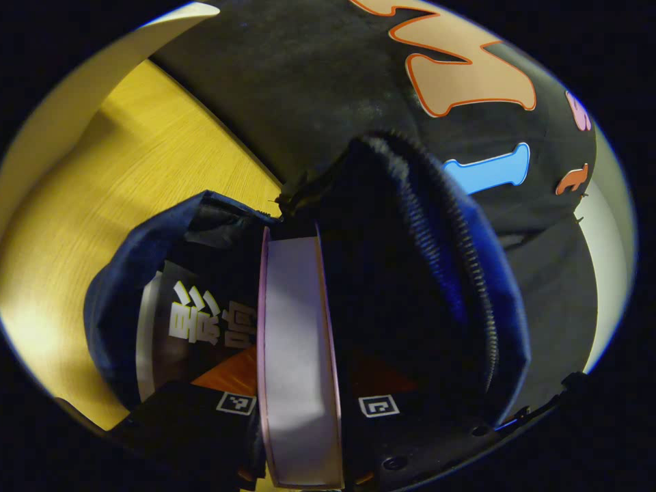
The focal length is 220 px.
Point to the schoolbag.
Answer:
[473, 273]

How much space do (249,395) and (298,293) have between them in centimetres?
5.1

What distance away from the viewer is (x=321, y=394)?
6.1cm

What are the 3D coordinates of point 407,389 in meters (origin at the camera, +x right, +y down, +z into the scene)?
(0.033, 0.062, 0.064)

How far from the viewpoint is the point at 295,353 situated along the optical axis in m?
0.072

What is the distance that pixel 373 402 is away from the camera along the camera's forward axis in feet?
0.186

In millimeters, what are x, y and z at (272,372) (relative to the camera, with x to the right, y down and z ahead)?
(-20, 53, 66)

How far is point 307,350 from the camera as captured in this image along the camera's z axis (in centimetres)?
7.3

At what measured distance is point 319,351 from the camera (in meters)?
0.073

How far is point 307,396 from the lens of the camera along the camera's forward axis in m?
0.060

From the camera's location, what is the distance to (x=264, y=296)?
8.6cm

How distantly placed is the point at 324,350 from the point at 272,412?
0.034 m

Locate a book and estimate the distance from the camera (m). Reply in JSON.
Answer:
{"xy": [296, 342], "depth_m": 0.075}

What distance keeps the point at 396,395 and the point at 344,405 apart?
0.065ft

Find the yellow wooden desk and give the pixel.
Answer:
[145,171]

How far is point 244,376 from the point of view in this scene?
0.227 feet
